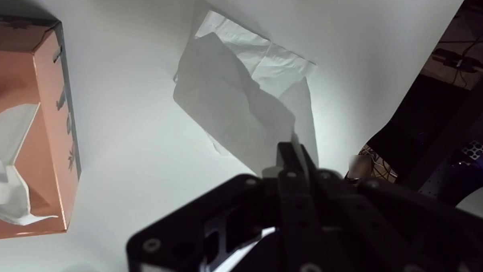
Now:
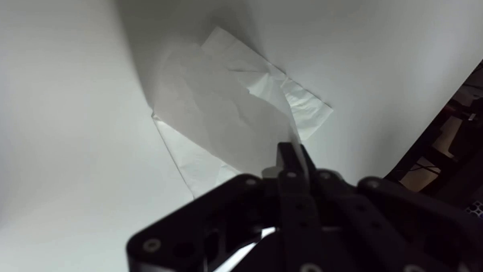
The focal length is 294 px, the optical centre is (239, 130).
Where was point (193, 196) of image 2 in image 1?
[214, 143]
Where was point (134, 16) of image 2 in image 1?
[154, 10]
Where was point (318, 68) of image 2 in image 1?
[296, 33]
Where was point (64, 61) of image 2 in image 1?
[114, 46]
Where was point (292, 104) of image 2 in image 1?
[280, 64]
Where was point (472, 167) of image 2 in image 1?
[465, 108]
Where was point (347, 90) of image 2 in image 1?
[326, 49]
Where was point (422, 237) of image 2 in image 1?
on the gripper
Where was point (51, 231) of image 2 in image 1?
[118, 169]
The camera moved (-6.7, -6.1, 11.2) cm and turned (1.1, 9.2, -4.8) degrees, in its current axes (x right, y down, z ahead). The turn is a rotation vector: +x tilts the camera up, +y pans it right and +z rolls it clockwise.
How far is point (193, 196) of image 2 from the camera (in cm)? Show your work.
Same point in image 1: (214, 143)
Lens distortion: small
Corrected for the turn = (214, 143) rotated by (-1.1, -9.2, 4.8) degrees = (164, 145)
Parallax in y = 145 - 196 = -51 px
Pixels from centre = 145 - 130 = 15 px
Depth = (focal length * move down - pixels from centre * move ahead) / parallax = (294 * (-6.1) - 15 * 11.2) / (-51) = (-1793.4 - 168) / (-51) = -1961.4 / (-51) = 38.5 cm
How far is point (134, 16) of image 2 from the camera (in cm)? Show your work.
Same point in image 1: (154, 10)
Lens distortion: small
Corrected for the turn = (154, 10) rotated by (-1.1, -9.2, 4.8) degrees = (112, 1)
Parallax in x = 112 - 134 = -22 px
Pixels from centre = 112 - 239 = -127 px
Depth = (focal length * move right - pixels from centre * move ahead) / parallax = (294 * (-6.7) - (-127) * 11.2) / (-22) = (-1969.8 - (-1422.4)) / (-22) = -547.4 / (-22) = 24.9 cm
